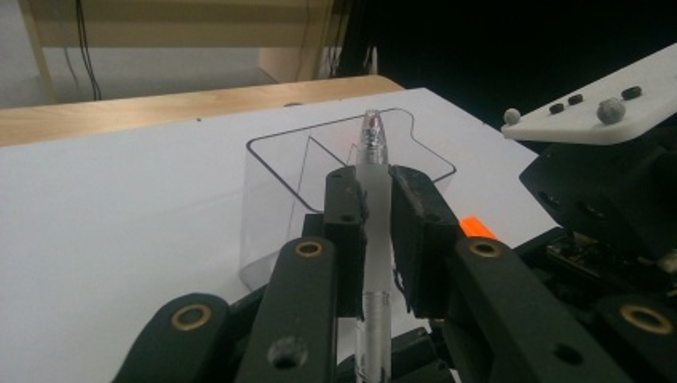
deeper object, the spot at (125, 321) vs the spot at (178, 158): the spot at (178, 158)
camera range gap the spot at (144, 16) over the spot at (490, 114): 291 mm
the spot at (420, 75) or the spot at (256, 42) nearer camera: the spot at (420, 75)
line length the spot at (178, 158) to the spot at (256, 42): 1463 mm
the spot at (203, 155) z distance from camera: 324 mm
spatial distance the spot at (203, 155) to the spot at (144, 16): 1267 mm
